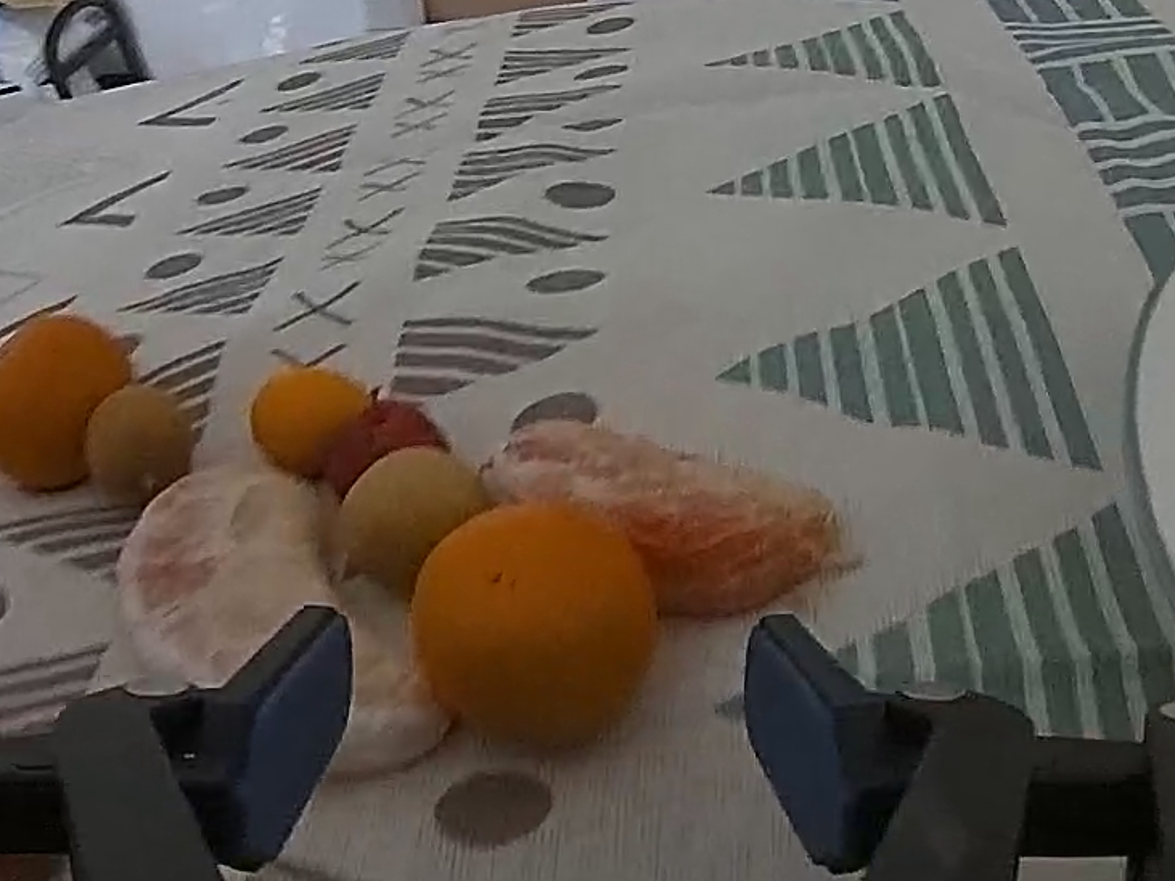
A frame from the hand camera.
Q1. What's the actual width across the orange at 531,610? Roughly is fine.
A1. about 38 millimeters

Q2. How far is the orange at 531,610 from where the picture was taken? Roughly is fine.
A2. about 175 millimeters

